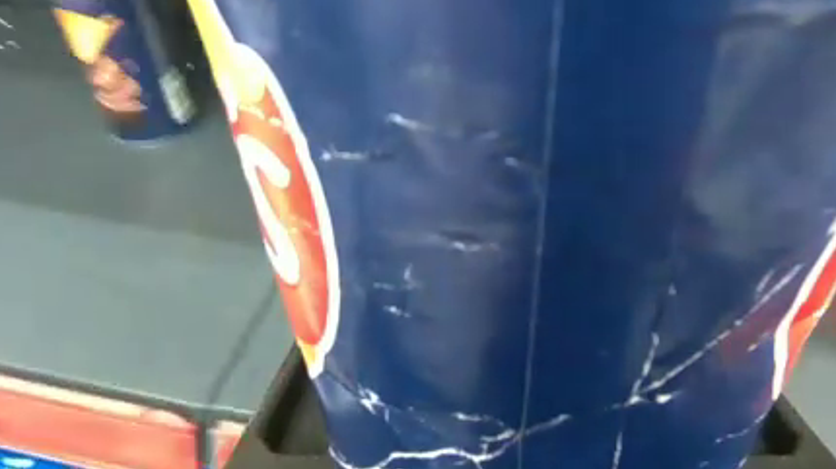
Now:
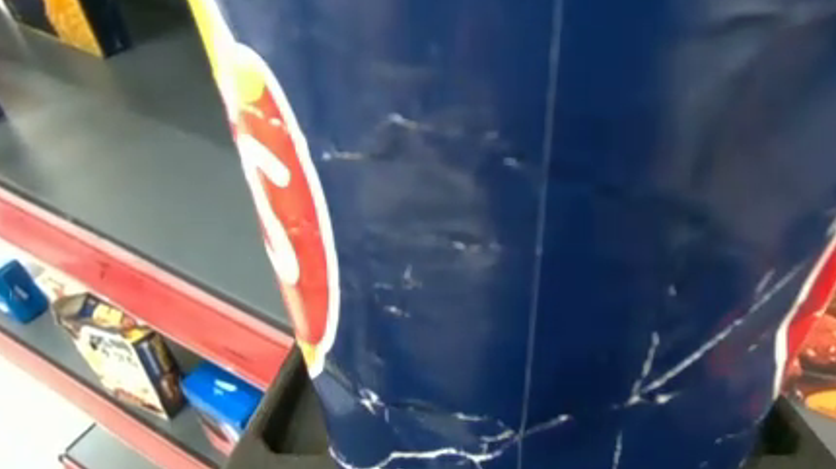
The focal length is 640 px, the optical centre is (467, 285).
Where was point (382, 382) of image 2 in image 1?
on the gripper
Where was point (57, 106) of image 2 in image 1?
out of view
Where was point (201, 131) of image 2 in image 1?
out of view
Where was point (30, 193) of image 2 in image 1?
out of view
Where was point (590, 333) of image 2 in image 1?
on the gripper
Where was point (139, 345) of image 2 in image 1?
out of view
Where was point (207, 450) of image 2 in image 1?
out of view
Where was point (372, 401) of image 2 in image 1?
on the gripper
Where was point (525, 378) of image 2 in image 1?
on the gripper
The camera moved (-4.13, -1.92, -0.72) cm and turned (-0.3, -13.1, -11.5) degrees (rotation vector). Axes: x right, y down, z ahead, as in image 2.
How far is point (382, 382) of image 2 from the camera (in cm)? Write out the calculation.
Match in image 1: it moves with the camera, so can't triangulate
Depth ~ 6.1 cm
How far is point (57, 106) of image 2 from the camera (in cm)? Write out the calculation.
Match in image 1: out of view, so can't triangulate
Depth ~ 57.3 cm
